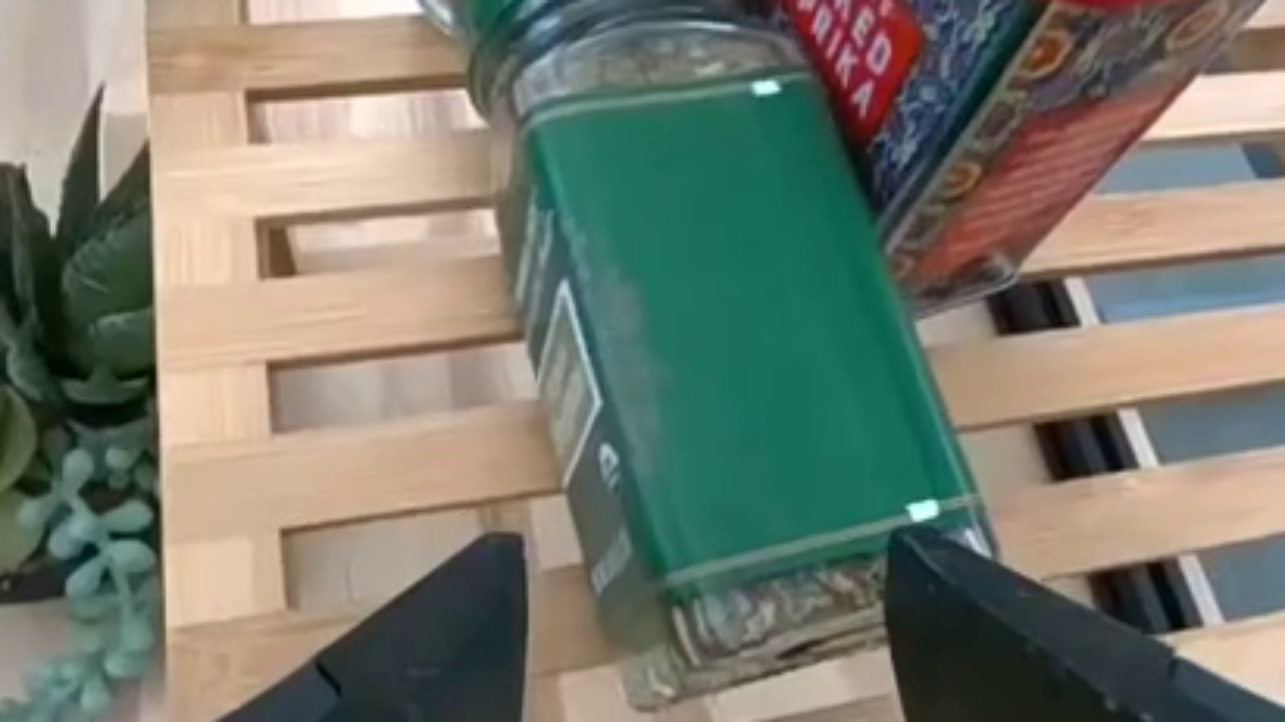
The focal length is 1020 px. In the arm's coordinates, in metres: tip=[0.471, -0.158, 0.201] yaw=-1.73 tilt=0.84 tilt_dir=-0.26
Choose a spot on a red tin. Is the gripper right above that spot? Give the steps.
Red tin: pixel (1027, 48)
Spot straight below the gripper: (709, 588)
Gap right in the picture ~ 0.029 m
Gap up in the picture ~ 0.050 m
Picture right, in the arm's axes = (cos(yaw), sin(yaw)) = (cos(-1.73), sin(-1.73)) = (-0.159, -0.987)
Picture up, in the arm's axes = (-sin(yaw), cos(yaw)) = (0.987, -0.159)
Move = gap right * picture right + gap up * picture up = 0.029 * (-0.159, -0.987) + 0.050 * (0.987, -0.159) = (0.045, -0.037) m
Goal = tip + move = (0.471, -0.158) + (0.045, -0.037) = (0.516, -0.195) m
Distance to move = sqrt(0.045**2 + (-0.037)**2) = 0.058 m
Lined up (within 0.02 m)? 0.058 >= 0.02, so no
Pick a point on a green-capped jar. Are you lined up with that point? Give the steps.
Green-capped jar: pixel (708, 329)
Spot straight below the gripper: (709, 588)
Gap right in the picture ~ -0.001 m
Gap up in the picture ~ 0.029 m
Picture right, in the arm's axes = (cos(yaw), sin(yaw)) = (cos(-1.73), sin(-1.73)) = (-0.159, -0.987)
Picture up, in the arm's axes = (-sin(yaw), cos(yaw)) = (0.987, -0.159)
Move = gap right * picture right + gap up * picture up = -0.001 * (-0.159, -0.987) + 0.029 * (0.987, -0.159) = (0.029, -0.004) m
Goal = tip + move = (0.471, -0.158) + (0.029, -0.004) = (0.500, -0.162) m
Distance to move = sqrt(0.029**2 + (-0.004)**2) = 0.029 m
Lined up (within 0.02 m)? 0.029 >= 0.02, so no
